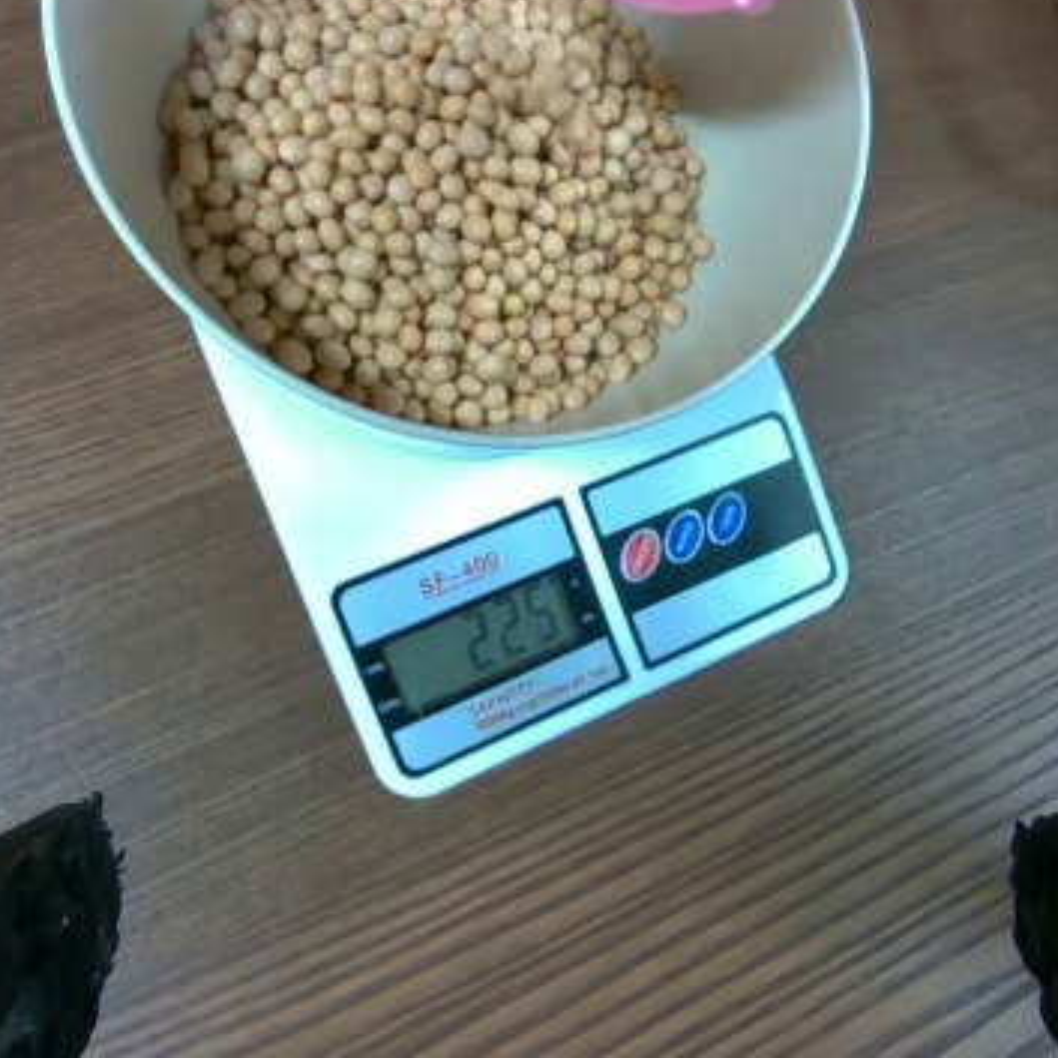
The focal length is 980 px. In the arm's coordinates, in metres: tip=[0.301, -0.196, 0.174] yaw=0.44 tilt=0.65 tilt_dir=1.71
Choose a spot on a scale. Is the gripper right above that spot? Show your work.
Scale: at (526, 505)
Going straight down, the gripper lands at: (440, 745)
Offset right in the picture ≈ 0.020 m
Offset up in the picture ≈ 0.066 m
Picture right, in the arm's axes = (cos(yaw), sin(yaw)) = (cos(0.44), sin(0.44)) = (0.905, 0.426)
Picture up, in the arm's axes = (-sin(yaw), cos(yaw)) = (-0.426, 0.905)
Move = offset right × picture right + offset up × picture up = 0.020 × (0.905, 0.426) + 0.066 × (-0.426, 0.905) = (-0.010, 0.068) m
New position = tip + move = (0.301, -0.196) + (-0.010, 0.068) = (0.291, -0.128) m
Distance to move = √((-0.010)² + 0.068²) = 0.069 m
Lined up (within 0.02 m)? 0.069 ≥ 0.02, so no
